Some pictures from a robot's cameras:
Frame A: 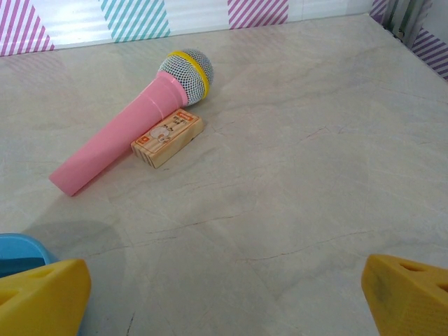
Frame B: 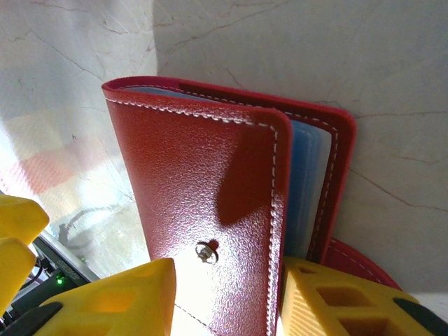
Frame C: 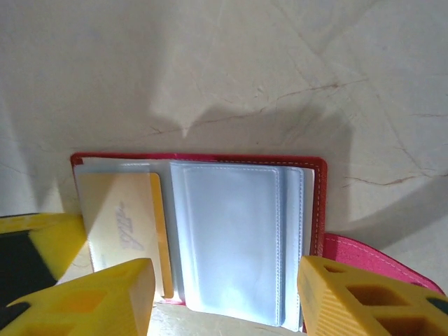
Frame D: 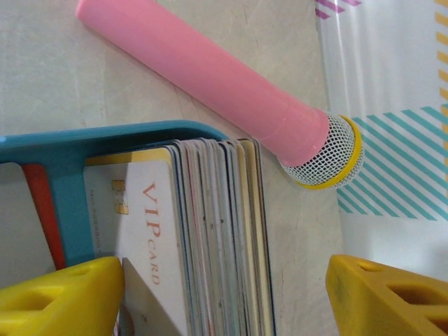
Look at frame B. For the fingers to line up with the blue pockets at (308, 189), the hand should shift 21 millimetres to the right.
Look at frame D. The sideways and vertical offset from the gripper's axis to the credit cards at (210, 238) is 5 millimetres to the left and 19 millimetres up.
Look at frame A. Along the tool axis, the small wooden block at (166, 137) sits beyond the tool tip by 153 millimetres.
